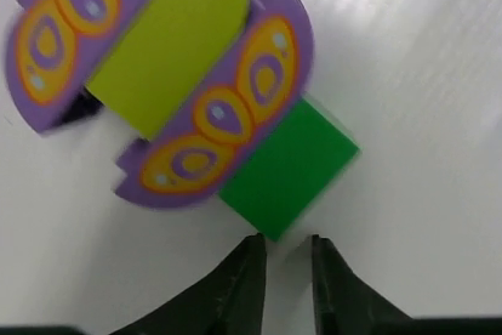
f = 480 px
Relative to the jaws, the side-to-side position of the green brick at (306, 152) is 6 millimeters to the right.
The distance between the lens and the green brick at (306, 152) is 111 millimeters.
